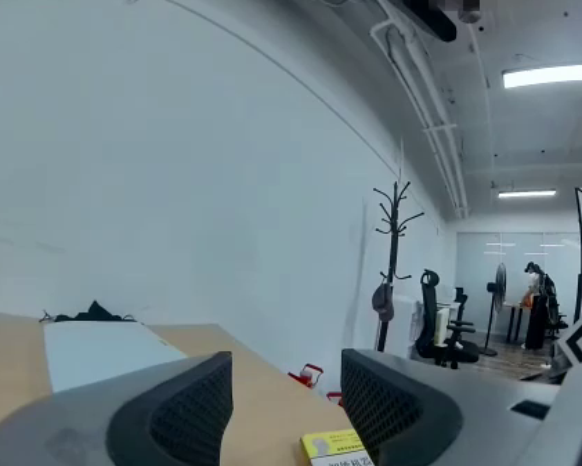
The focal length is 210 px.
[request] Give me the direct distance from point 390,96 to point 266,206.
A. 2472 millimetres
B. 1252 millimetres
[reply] A
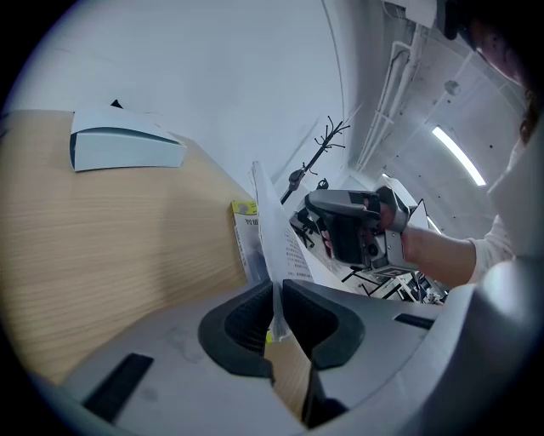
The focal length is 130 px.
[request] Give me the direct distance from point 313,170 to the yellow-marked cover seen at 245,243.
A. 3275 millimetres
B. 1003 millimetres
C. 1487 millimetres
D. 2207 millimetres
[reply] D
